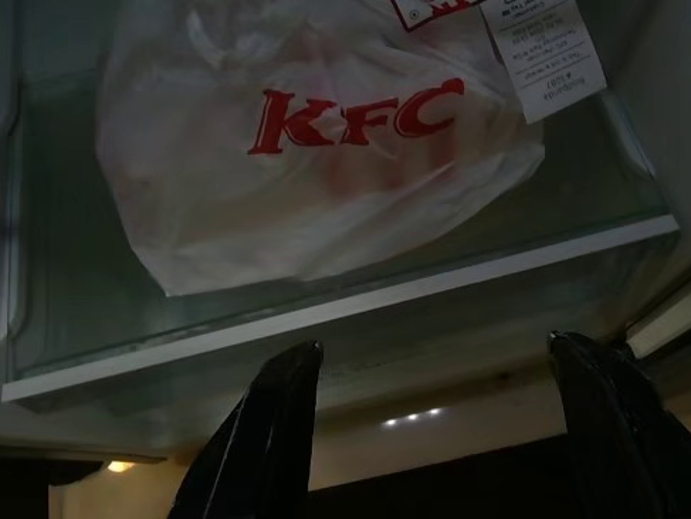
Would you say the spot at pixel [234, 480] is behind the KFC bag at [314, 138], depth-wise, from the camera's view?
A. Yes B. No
B.
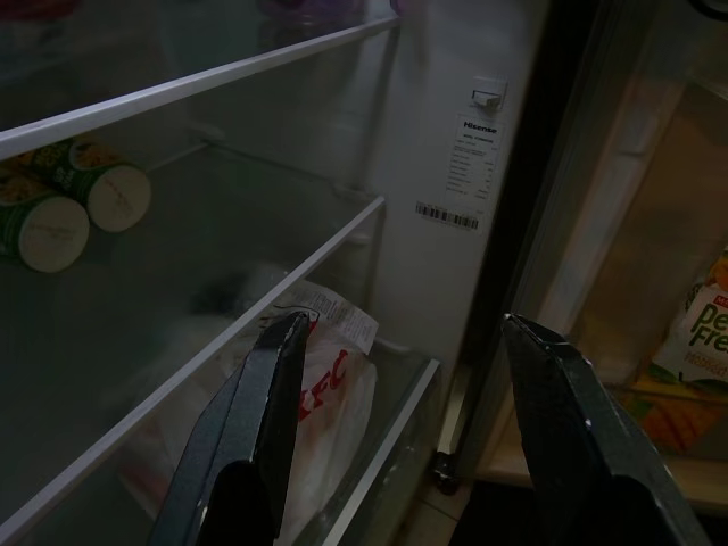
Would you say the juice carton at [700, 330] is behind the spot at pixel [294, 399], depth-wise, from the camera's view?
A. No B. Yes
B.
